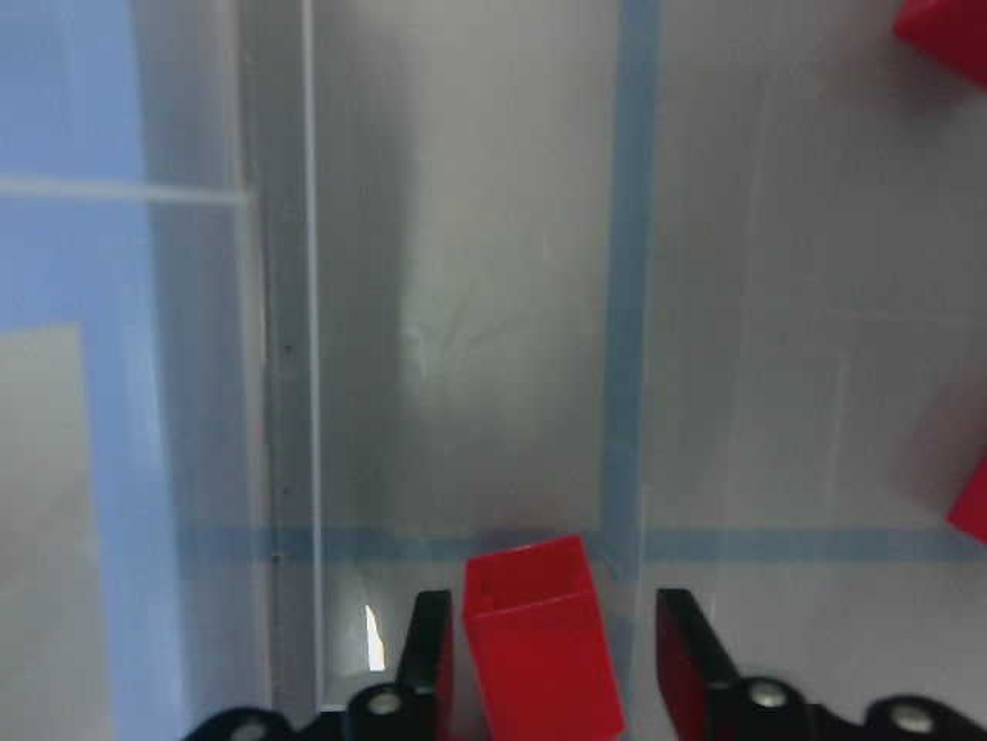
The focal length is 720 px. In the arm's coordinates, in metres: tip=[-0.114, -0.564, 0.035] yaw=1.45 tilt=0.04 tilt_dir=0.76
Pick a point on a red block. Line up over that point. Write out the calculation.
Red block: at (540, 639)
Going straight down, the gripper lands at: (551, 624)
Error right in the picture ≈ -0.003 m
Error up in the picture ≈ -0.003 m
Picture right, in the arm's axes = (cos(yaw), sin(yaw)) = (cos(1.45), sin(1.45)) = (0.121, 0.993)
Picture up, in the arm's axes = (-sin(yaw), cos(yaw)) = (-0.993, 0.121)
Move = error right × picture right + error up × picture up = -0.003 × (0.121, 0.993) + (-0.003) × (-0.993, 0.121) = (0.003, -0.003) m
Target = tip + move = (-0.114, -0.564) + (0.003, -0.003) = (-0.111, -0.567) m
Distance to move = √(0.003² + (-0.003)²) = 0.004 m
Already lined up (within 0.02 m)? 0.004 < 0.02, so yes
